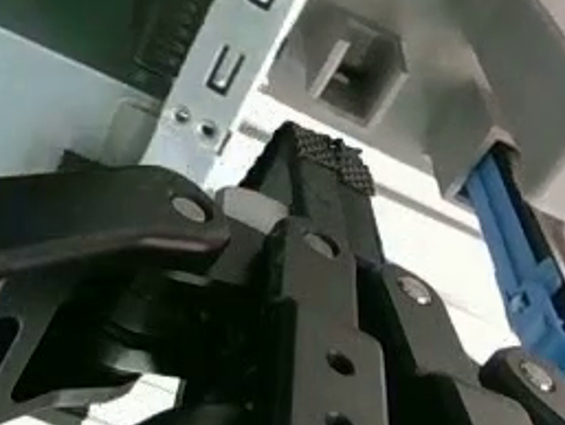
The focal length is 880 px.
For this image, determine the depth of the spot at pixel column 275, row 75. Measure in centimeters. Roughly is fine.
38
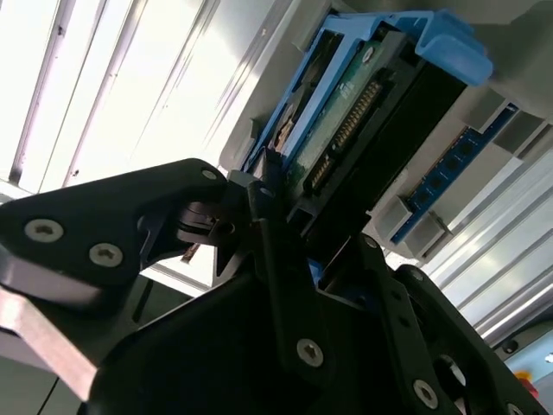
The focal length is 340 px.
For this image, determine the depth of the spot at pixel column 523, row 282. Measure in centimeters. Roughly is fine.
36
